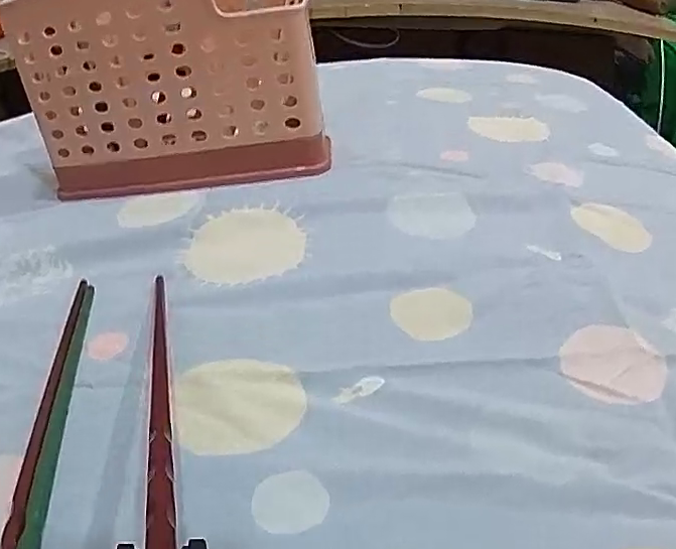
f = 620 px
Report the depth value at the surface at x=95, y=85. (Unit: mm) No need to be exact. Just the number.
358
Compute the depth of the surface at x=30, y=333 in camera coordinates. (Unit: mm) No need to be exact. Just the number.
270
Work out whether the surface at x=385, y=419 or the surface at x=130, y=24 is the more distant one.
surface at x=130, y=24
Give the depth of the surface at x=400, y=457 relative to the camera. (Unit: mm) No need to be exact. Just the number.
201
